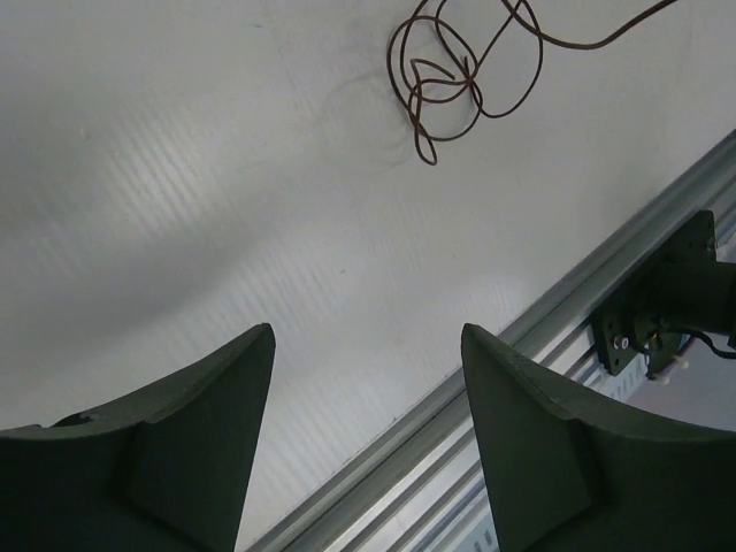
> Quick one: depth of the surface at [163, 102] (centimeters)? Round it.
approx. 18 cm
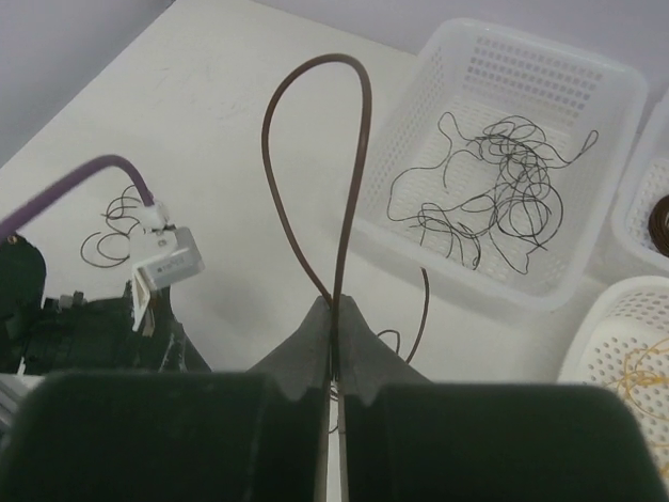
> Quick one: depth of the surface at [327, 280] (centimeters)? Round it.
approx. 54 cm
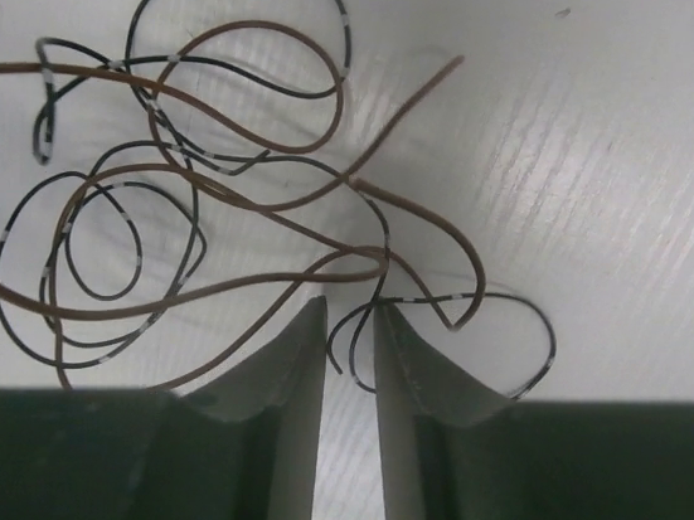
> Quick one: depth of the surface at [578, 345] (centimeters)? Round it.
approx. 16 cm
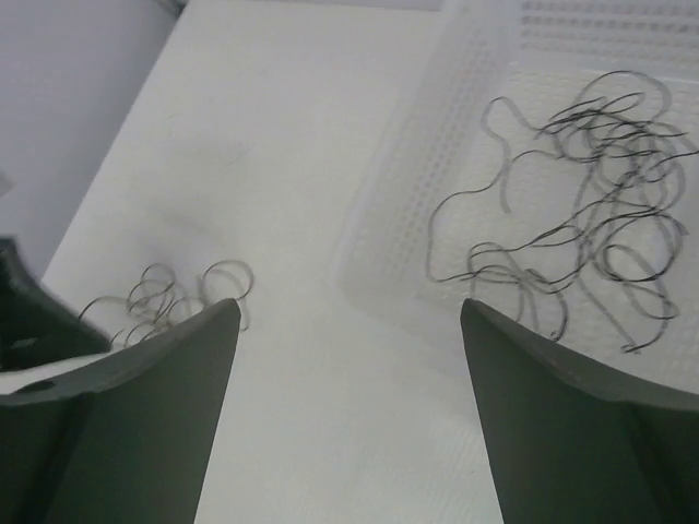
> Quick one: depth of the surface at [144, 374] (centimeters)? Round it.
approx. 8 cm
